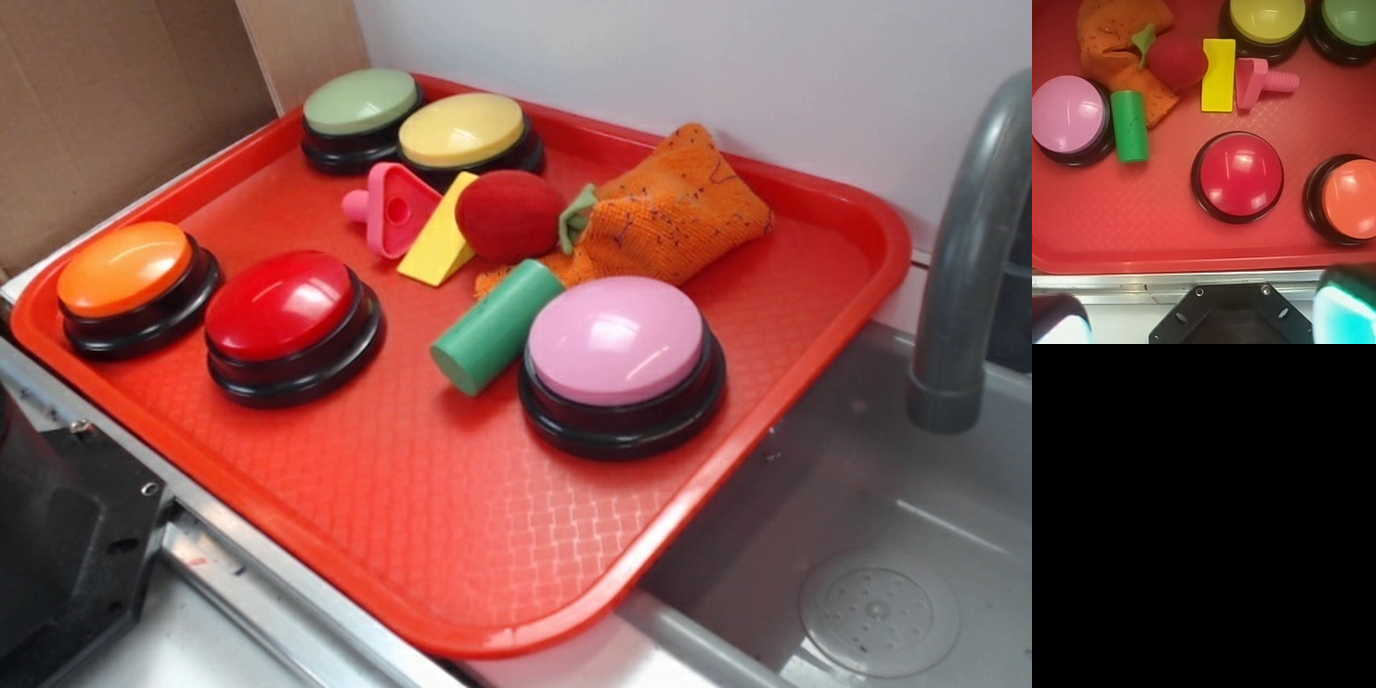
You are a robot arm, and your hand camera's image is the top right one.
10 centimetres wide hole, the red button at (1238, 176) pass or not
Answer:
yes
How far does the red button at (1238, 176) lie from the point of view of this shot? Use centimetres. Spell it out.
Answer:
twenty-six centimetres
